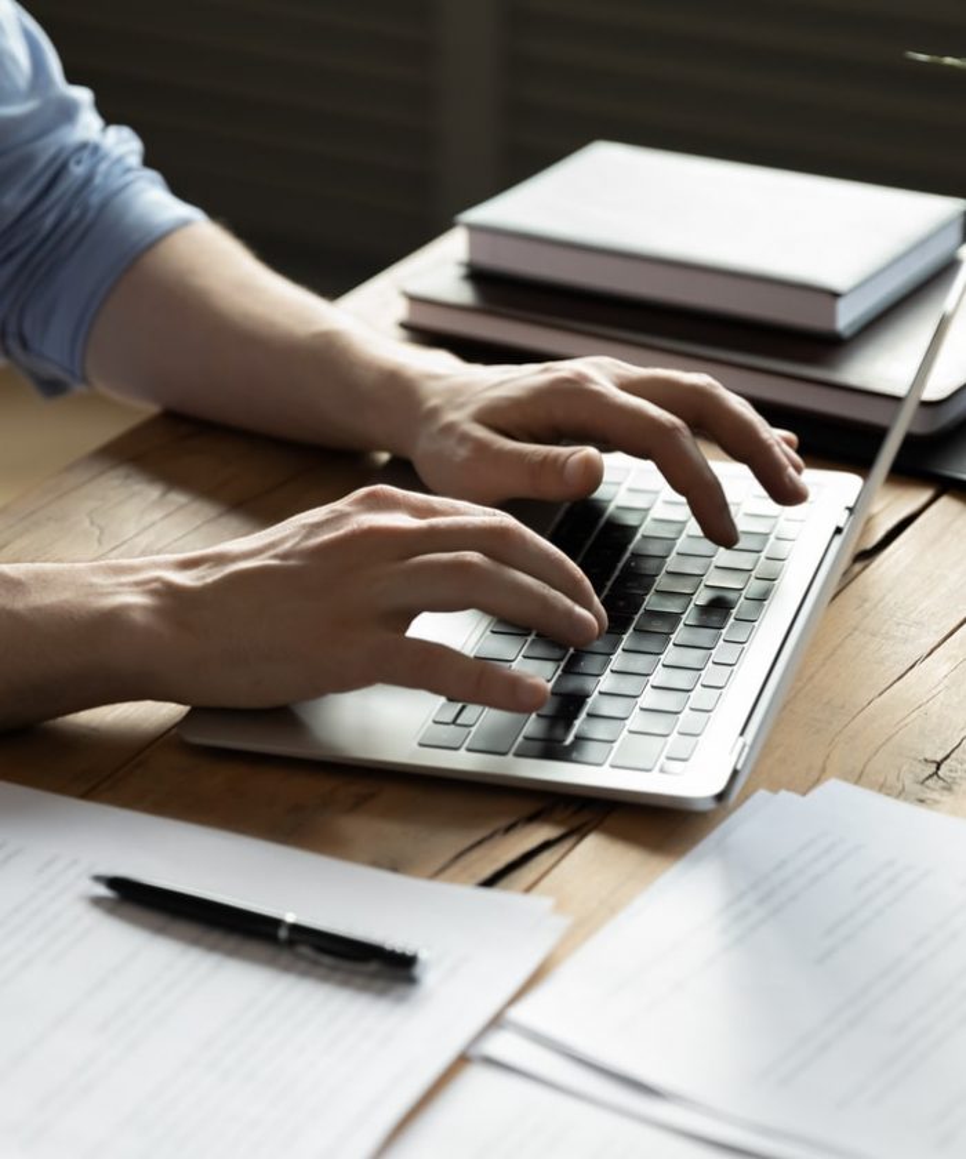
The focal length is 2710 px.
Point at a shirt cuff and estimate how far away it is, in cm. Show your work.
Location: (97, 278)
Endpoints: (33, 382), (160, 181)
Size in pixels = sqrt((160 - 33)^2 + (382 - 181)^2) = 238 px
Physical size: about 12.9 cm
Distance from the camera = focal length * physical size / size in pixels = 2710 * 12.9 / 238 = 146.9 cm
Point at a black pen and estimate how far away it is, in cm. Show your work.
Location: (271, 929)
Endpoints: (94, 879), (420, 970)
Size in pixels = sqrt((420 - 94)^2 + (970 - 879)^2) = 338 px
Physical size: about 12.1 cm
Distance from the camera = focal length * physical size / size in pixels = 2710 * 12.1 / 338 = 97.0 cm
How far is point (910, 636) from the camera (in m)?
1.16
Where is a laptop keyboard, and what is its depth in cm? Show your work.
Location: (643, 635)
Endpoints: (516, 756), (765, 494)
Size in pixels = sqrt((765 - 516)^2 + (756 - 494)^2) = 361 px
Physical size: about 15.1 cm
Distance from the camera = focal length * physical size / size in pixels = 2710 * 15.1 / 361 = 113.4 cm
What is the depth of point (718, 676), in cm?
110.1
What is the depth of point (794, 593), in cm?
116.8
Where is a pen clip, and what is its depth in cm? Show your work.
Location: (359, 963)
Endpoints: (289, 948), (420, 976)
Size in pixels = sqrt((420 - 289)^2 + (976 - 948)^2) = 134 px
Physical size: about 4.7 cm
Distance from the camera = focal length * physical size / size in pixels = 2710 * 4.7 / 134 = 95.1 cm
